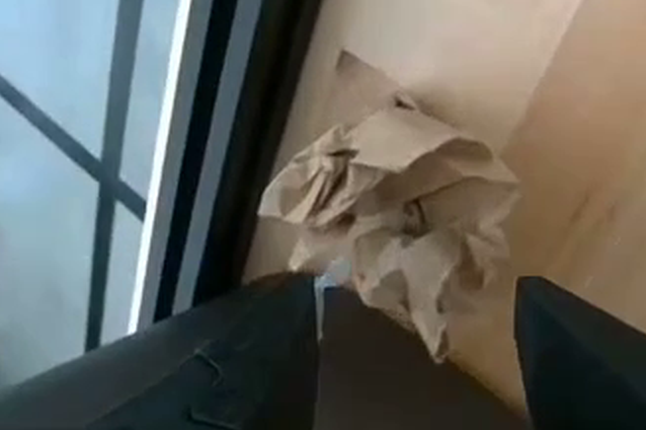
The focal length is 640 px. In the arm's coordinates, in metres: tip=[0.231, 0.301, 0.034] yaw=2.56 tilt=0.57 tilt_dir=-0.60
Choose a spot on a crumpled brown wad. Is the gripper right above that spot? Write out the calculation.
Crumpled brown wad: at (398, 219)
Going straight down, the gripper lands at: (462, 280)
Offset right in the image ~ -0.014 m
Offset up in the image ~ 0.009 m
Image right, in the arm's axes = (cos(yaw), sin(yaw)) = (cos(2.56), sin(2.56)) = (-0.836, 0.549)
Image up, in the arm's axes = (-sin(yaw), cos(yaw)) = (-0.549, -0.836)
Move = offset right * image right + offset up * image up = -0.014 * (-0.836, 0.549) + 0.009 * (-0.549, -0.836) = (0.007, -0.015) m
Goal = tip + move = (0.231, 0.301) + (0.007, -0.015) = (0.238, 0.286) m
Length of the move = sqrt(0.007**2 + (-0.015)**2) = 0.017 m
Lined up (within 0.02 m)? 0.017 < 0.02, so yes
